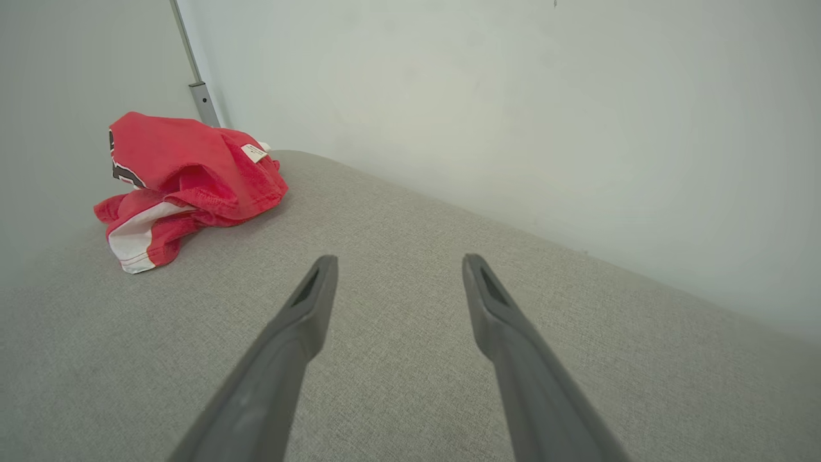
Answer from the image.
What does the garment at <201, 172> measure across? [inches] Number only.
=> 4.9
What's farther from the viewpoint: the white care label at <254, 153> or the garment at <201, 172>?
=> white care label
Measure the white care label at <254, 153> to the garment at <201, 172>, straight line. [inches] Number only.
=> 3.0
